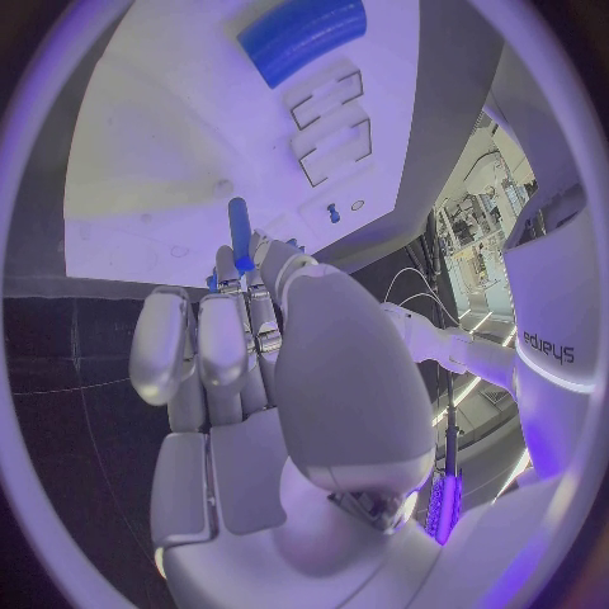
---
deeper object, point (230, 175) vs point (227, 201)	point (227, 201)
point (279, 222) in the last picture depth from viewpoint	222 mm
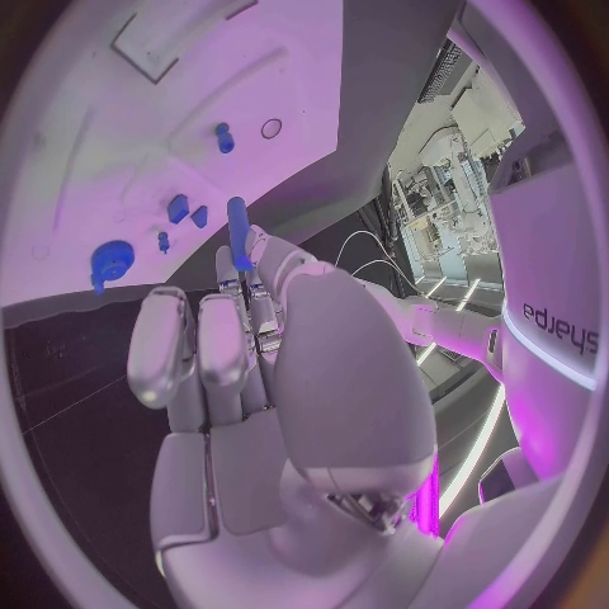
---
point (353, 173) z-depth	315 mm
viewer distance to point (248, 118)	113 mm
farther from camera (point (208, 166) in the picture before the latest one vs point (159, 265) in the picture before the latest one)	point (159, 265) in the picture before the latest one
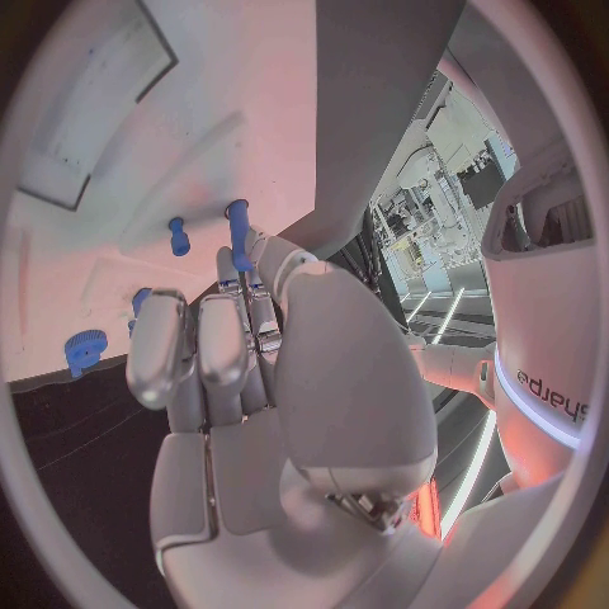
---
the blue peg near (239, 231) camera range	124 mm
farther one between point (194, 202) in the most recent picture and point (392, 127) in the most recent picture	point (392, 127) in the most recent picture
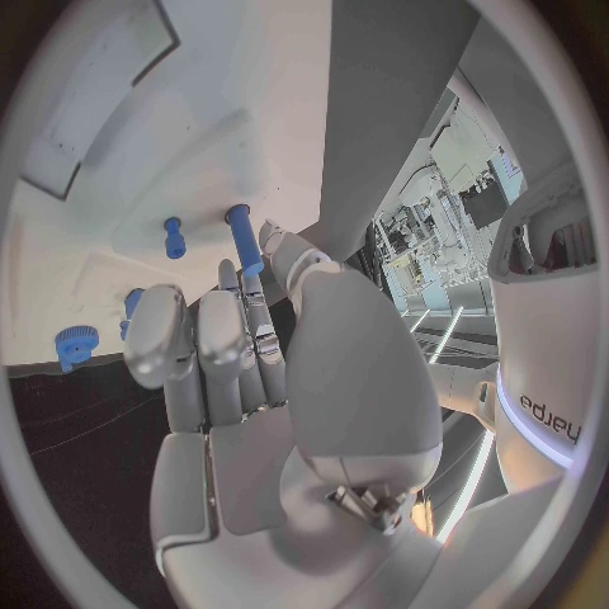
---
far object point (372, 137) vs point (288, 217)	point (288, 217)
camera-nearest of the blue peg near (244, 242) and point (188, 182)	point (188, 182)
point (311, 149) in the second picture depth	195 mm
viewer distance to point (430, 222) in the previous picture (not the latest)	2421 mm
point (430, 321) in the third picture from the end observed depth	340 mm
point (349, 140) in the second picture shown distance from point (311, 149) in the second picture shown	69 mm
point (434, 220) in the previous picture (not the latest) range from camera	2338 mm
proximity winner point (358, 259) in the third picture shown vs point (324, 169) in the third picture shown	point (324, 169) in the third picture shown
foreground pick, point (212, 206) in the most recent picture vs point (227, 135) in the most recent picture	point (227, 135) in the most recent picture
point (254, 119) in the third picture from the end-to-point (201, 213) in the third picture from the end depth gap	65 mm
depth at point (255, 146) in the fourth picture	86 mm
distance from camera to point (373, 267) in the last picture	613 mm
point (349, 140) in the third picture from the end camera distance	207 mm
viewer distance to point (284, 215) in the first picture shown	212 mm
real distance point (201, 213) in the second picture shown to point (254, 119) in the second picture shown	112 mm
